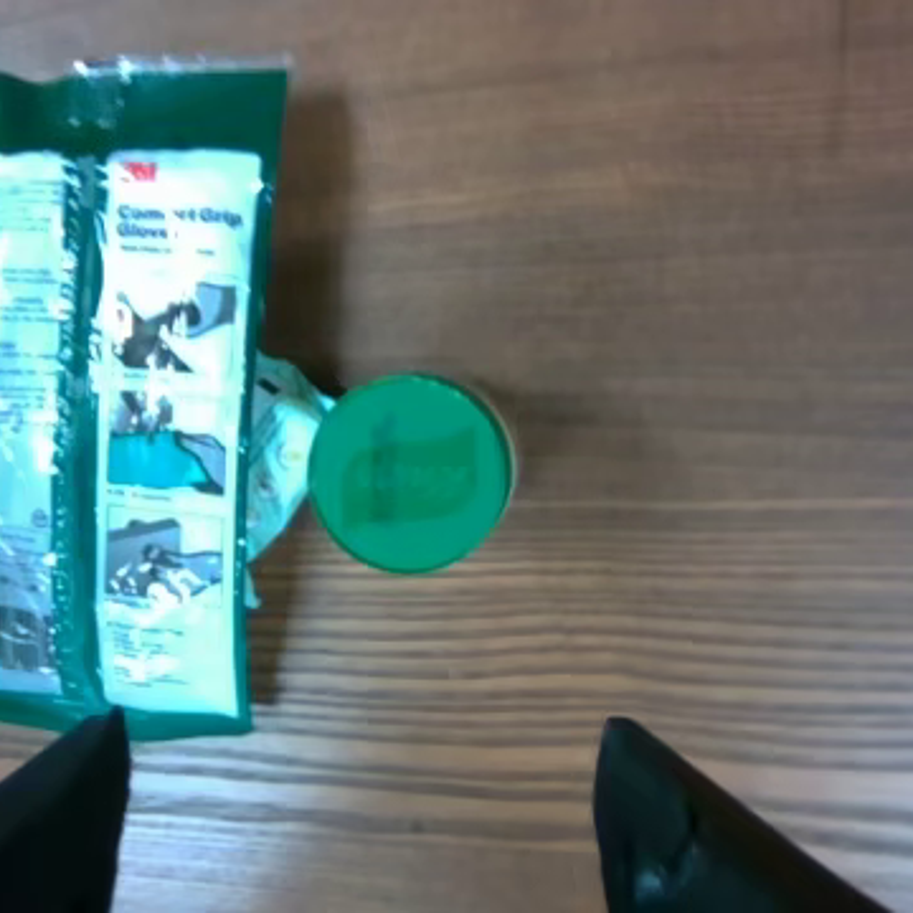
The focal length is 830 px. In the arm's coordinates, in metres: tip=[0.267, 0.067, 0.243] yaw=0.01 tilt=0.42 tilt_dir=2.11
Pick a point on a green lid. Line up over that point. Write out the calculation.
Green lid: pixel (409, 447)
Spot straight below the gripper: (481, 529)
Error right in the image ≈ -0.024 m
Error up in the image ≈ 0.026 m
Image right, in the arm's axes = (cos(yaw), sin(yaw)) = (cos(0.01), sin(0.01)) = (1.000, 0.010)
Image up, in the arm's axes = (-sin(yaw), cos(yaw)) = (-0.010, 1.000)
Move = error right × image right + error up × image up = -0.024 × (1.000, 0.010) + 0.026 × (-0.010, 1.000) = (-0.024, 0.026) m
Goal = tip + move = (0.267, 0.067) + (-0.024, 0.026) = (0.243, 0.093) m
Distance to move = √((-0.024)² + 0.026²) = 0.035 m
Already lined up (within 0.02 m)? 0.035 ≥ 0.02, so no
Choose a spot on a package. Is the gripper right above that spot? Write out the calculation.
Package: pixel (123, 166)
Spot straight below the gripper: (481, 529)
Error right in the image ≈ -0.145 m
Error up in the image ≈ 0.132 m
Image right, in the arm's axes = (cos(yaw), sin(yaw)) = (cos(0.01), sin(0.01)) = (1.000, 0.010)
Image up, in the arm's axes = (-sin(yaw), cos(yaw)) = (-0.010, 1.000)
Move = error right × image right + error up × image up = -0.145 × (1.000, 0.010) + 0.132 × (-0.010, 1.000) = (-0.146, 0.131) m
Goal = tip + move = (0.267, 0.067) + (-0.146, 0.131) = (0.121, 0.198) m
Distance to move = √((-0.146)² + 0.131²) = 0.196 m
Lined up (within 0.02 m)? 0.196 ≥ 0.02, so no
